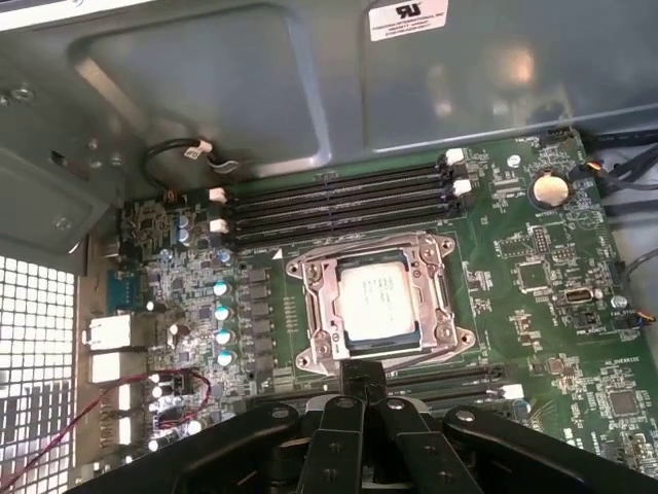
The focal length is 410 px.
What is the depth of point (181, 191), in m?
0.267
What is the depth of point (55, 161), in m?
0.181
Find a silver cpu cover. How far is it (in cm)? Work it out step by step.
Location: (436, 300)
Endpoints: (371, 241), (386, 356)
Size in pixels = √((386 - 371)² + (356 - 241)²) = 116 px
Real size ≈ 6.8 cm
Distance from the camera = focal length × real size / size in pixels = 410 × 6.8 / 116 = 24.0 cm
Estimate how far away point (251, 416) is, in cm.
10.5
